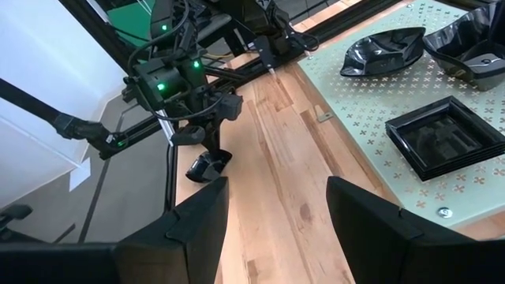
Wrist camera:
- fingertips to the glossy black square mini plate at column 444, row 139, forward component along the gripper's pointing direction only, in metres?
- 0.106 m
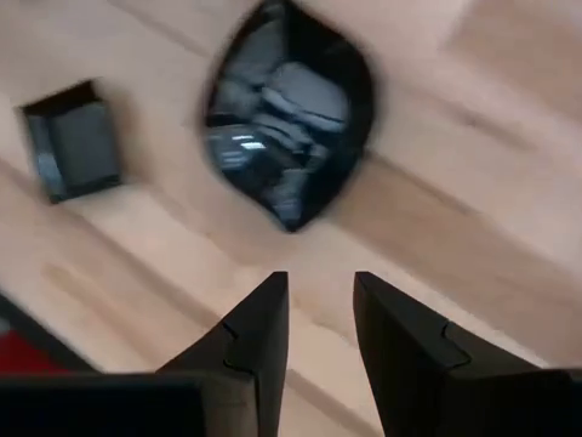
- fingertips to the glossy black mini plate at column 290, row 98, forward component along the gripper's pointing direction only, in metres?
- 0.095 m
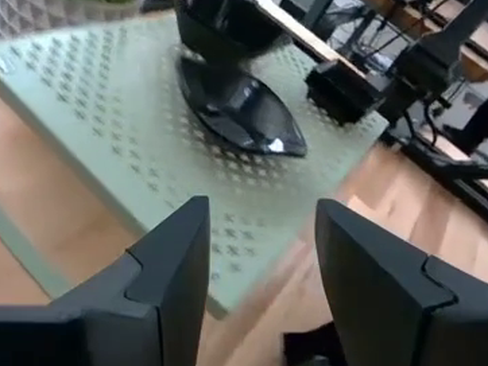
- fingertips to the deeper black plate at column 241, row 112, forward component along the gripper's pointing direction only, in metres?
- 0.192 m
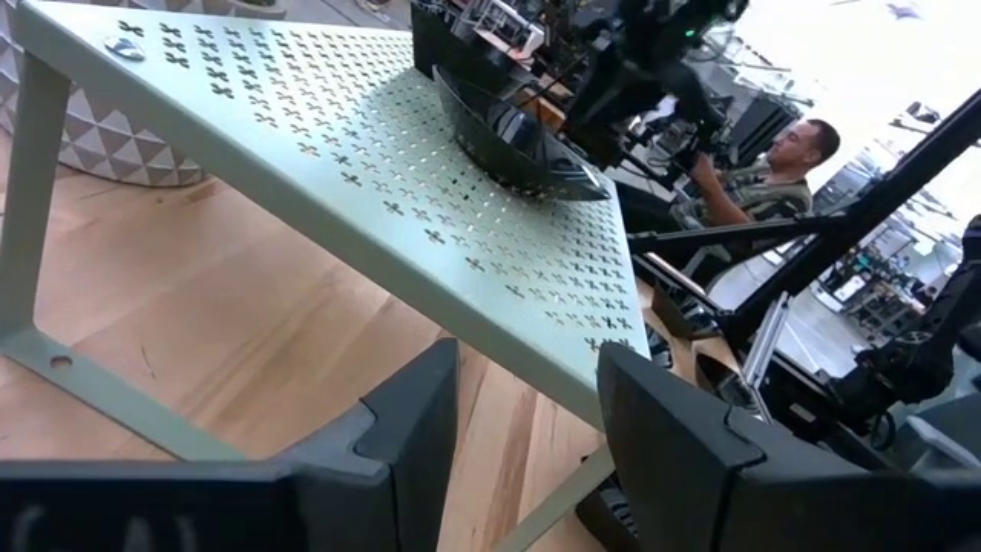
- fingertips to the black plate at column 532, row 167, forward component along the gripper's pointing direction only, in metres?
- 0.137 m
